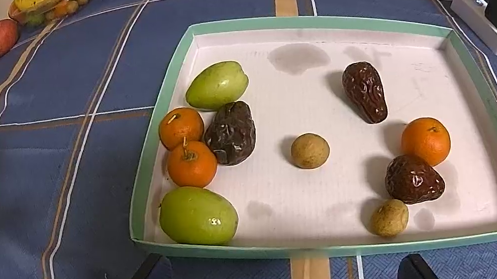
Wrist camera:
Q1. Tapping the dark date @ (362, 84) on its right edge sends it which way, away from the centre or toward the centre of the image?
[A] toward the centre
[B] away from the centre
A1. A

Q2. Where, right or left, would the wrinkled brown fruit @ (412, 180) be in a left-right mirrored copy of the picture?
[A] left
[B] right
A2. A

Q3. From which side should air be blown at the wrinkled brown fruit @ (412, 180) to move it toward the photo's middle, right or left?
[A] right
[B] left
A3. A

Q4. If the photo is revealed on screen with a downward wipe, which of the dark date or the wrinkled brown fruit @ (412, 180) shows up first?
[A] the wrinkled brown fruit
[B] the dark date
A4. B

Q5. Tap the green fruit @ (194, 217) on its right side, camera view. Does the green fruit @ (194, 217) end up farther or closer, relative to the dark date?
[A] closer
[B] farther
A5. B

